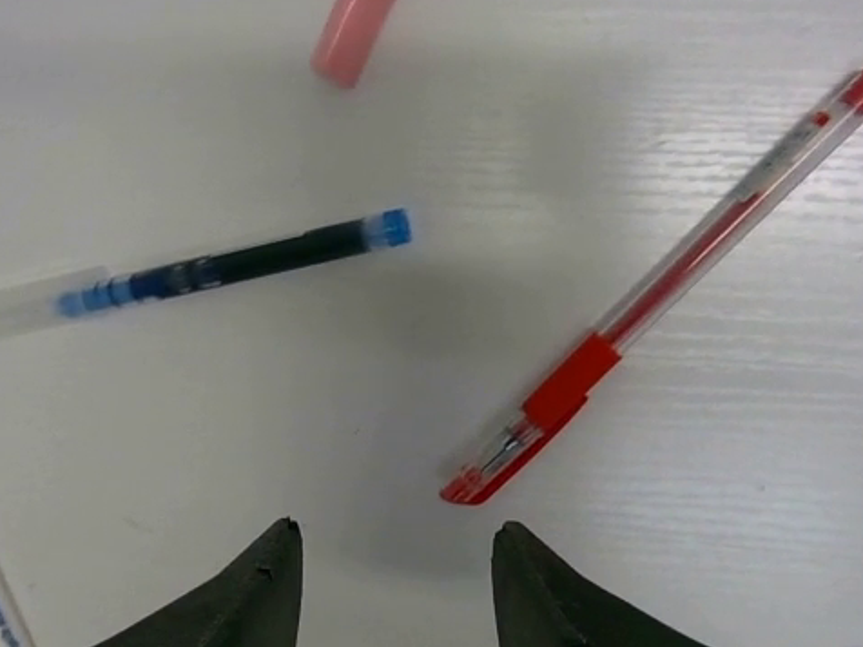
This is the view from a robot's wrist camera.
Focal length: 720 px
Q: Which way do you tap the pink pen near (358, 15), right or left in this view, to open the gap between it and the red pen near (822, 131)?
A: Left.
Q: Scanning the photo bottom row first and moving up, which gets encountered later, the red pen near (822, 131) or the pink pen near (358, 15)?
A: The pink pen.
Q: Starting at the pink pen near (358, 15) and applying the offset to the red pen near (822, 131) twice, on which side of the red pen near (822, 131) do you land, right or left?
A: Right.
